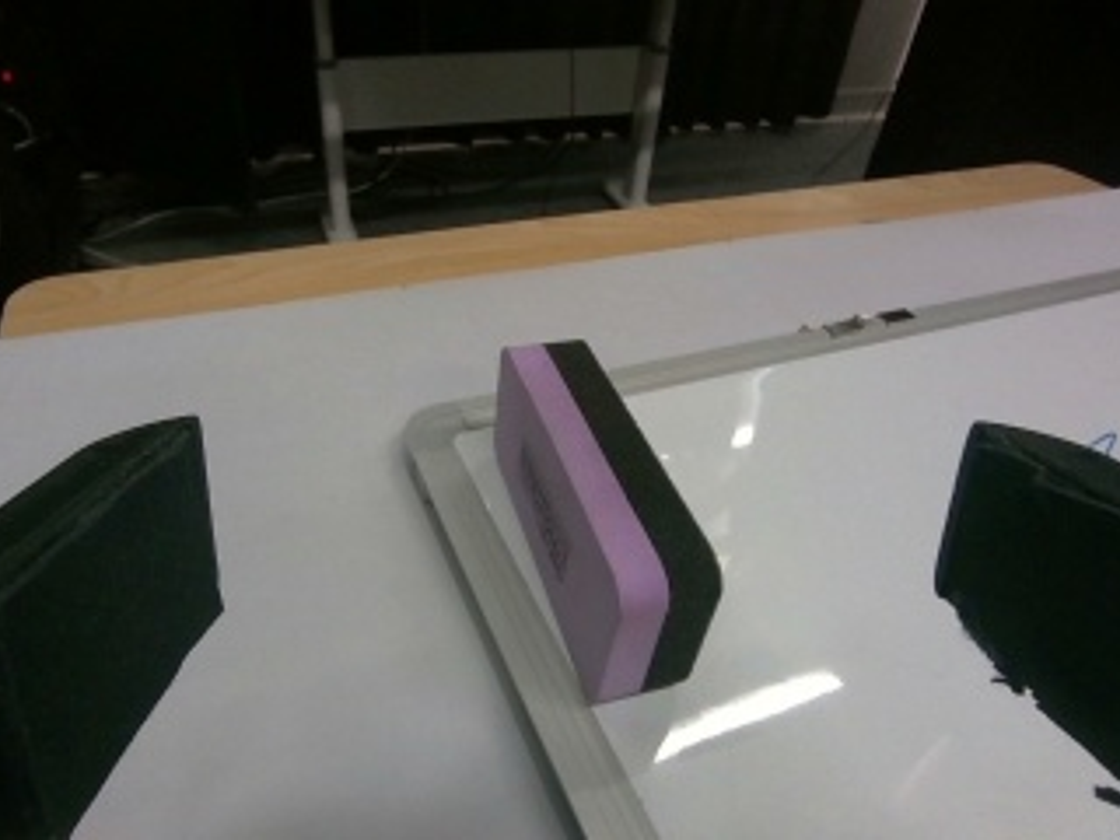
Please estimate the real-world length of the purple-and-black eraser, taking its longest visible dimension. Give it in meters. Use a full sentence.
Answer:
The longest visible dimension of the purple-and-black eraser is 0.109 m.
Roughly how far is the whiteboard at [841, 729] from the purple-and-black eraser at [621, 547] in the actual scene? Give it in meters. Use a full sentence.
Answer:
The distance from the whiteboard at [841, 729] to the purple-and-black eraser at [621, 547] is 0.087 m.
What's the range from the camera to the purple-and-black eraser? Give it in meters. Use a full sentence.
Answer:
The distance between the lens and the purple-and-black eraser is 0.186 m.
